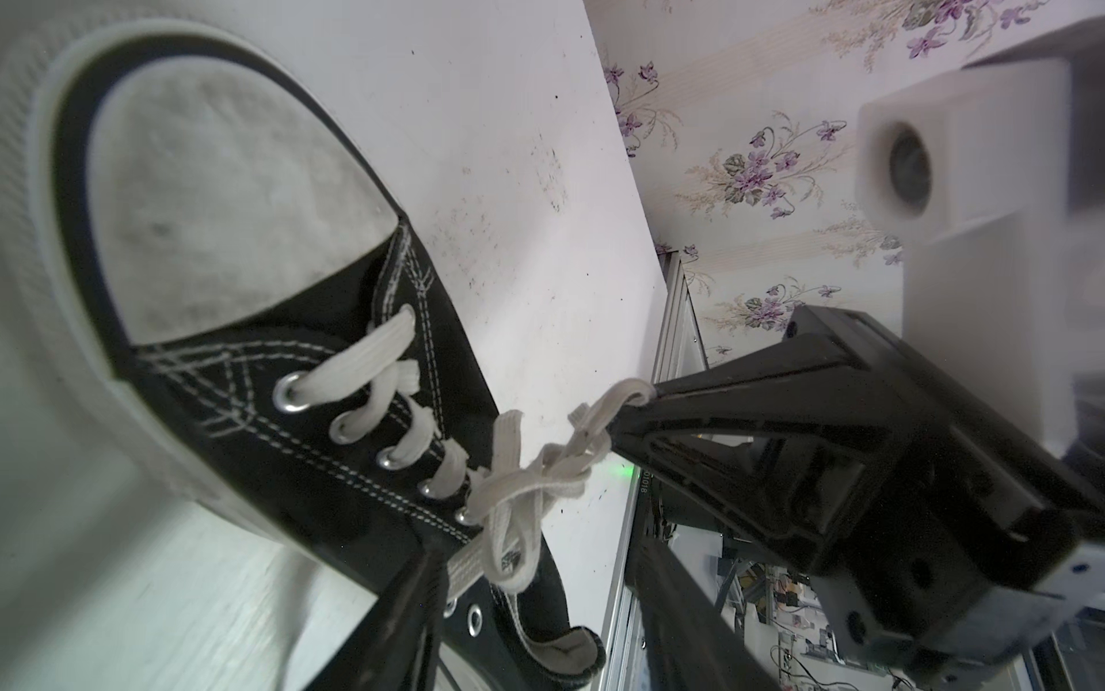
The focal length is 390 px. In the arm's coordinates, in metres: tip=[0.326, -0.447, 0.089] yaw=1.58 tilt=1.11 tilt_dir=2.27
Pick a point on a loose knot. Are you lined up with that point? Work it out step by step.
Loose knot: pixel (526, 484)
Spot straight below the gripper: (481, 543)
Offset right in the picture ≈ 0.008 m
Offset up in the picture ≈ 0.014 m
Picture right, in the arm's axes = (cos(yaw), sin(yaw)) = (cos(1.58), sin(1.58)) = (-0.009, 1.000)
Picture up, in the arm's axes = (-sin(yaw), cos(yaw)) = (-1.000, -0.009)
Move = offset right · picture right + offset up · picture up = 0.008 · (-0.009, 1.000) + 0.014 · (-1.000, -0.009) = (-0.014, 0.008) m
Goal = tip + move = (0.326, -0.447) + (-0.014, 0.008) = (0.312, -0.439) m
Length of the move = √((-0.014)² + 0.008²) = 0.016 m
Lined up (within 0.02 m)? 0.016 < 0.02, so yes
